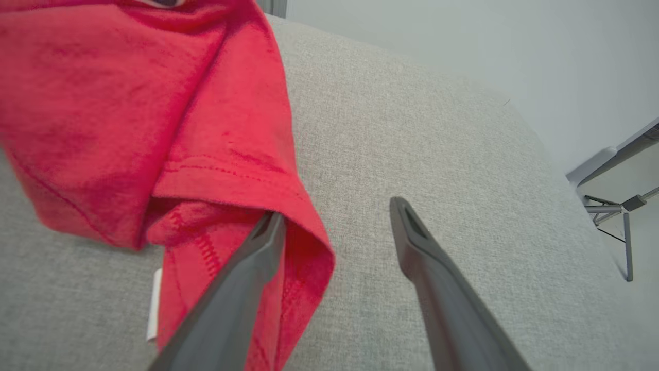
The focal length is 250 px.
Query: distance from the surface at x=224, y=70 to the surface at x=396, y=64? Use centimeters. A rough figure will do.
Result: 25 centimeters
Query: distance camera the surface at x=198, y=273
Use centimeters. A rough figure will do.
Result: 9 centimeters
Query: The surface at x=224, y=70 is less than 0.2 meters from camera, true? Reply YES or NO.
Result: YES
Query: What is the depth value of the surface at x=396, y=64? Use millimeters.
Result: 308 millimeters
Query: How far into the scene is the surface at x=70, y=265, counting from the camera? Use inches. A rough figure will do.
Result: 4 inches
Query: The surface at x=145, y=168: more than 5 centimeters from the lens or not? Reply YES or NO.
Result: YES
